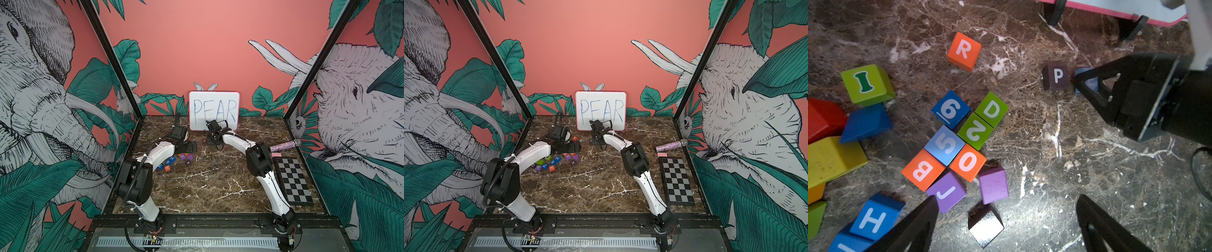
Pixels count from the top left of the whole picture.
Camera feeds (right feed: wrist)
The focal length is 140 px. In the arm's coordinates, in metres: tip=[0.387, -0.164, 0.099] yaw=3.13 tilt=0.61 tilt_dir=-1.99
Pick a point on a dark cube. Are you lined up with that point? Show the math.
Dark cube: at (985, 226)
Going straight down, the gripper lands at: (990, 175)
Error right in the picture: about -0.005 m
Error up in the picture: about -0.051 m
Picture right, in the arm's axes = (cos(yaw), sin(yaw)) = (cos(3.13), sin(3.13)) = (-1.000, 0.012)
Picture up, in the arm's axes = (-sin(yaw), cos(yaw)) = (-0.012, -1.000)
Move = error right * picture right + error up * picture up = -0.005 * (-1.000, 0.012) + (-0.051) * (-0.012, -1.000) = (0.006, 0.051) m
New position = tip + move = (0.387, -0.164) + (0.006, 0.051) = (0.393, -0.113) m
Distance to move = sqrt(0.006^2 + 0.051^2) = 0.051 m
Lined up (within 0.02 m)? 0.051 >= 0.02, so no
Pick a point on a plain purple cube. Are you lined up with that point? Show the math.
Plain purple cube: at (994, 185)
Going straight down, the gripper lands at: (990, 175)
Error right in the picture: about 0.004 m
Error up in the picture: about -0.011 m
Picture right, in the arm's axes = (cos(yaw), sin(yaw)) = (cos(3.13), sin(3.13)) = (-1.000, 0.012)
Picture up, in the arm's axes = (-sin(yaw), cos(yaw)) = (-0.012, -1.000)
Move = error right * picture right + error up * picture up = 0.004 * (-1.000, 0.012) + (-0.011) * (-0.012, -1.000) = (-0.004, 0.011) m
New position = tip + move = (0.387, -0.164) + (-0.004, 0.011) = (0.383, -0.153) m
Distance to move = sqrt((-0.004)^2 + 0.011^2) = 0.012 m
Lined up (within 0.02 m)? 0.012 < 0.02, so yes
